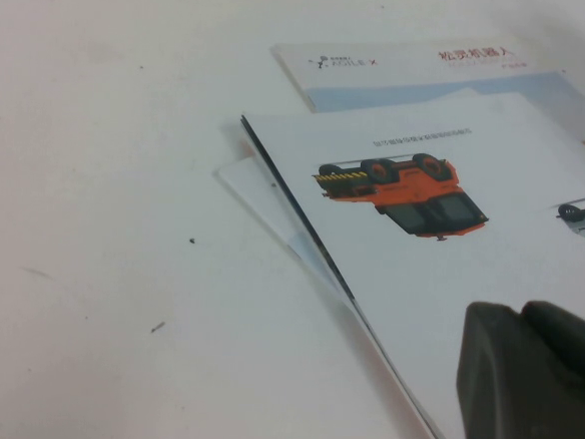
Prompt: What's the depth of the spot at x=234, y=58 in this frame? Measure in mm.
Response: 379 millimeters

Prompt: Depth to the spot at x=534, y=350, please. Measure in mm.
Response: 97 millimeters

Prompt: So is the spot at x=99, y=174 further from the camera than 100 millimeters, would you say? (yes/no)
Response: yes

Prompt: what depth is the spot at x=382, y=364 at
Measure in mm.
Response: 244 millimeters

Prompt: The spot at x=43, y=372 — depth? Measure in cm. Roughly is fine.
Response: 22 centimeters

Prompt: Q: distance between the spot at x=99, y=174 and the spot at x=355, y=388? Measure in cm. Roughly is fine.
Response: 15 centimeters

